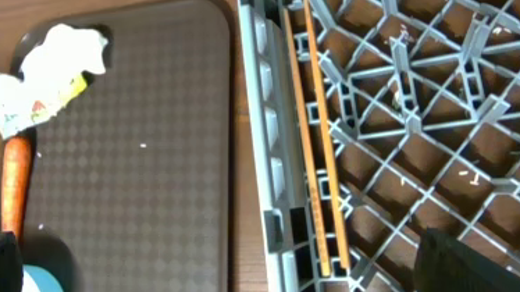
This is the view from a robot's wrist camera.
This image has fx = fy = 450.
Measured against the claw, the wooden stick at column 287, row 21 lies right.
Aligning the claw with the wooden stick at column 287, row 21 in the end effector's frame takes 5.8 centimetres right and 3.5 centimetres down.
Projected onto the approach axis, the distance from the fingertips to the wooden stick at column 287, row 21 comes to 34.5 centimetres.
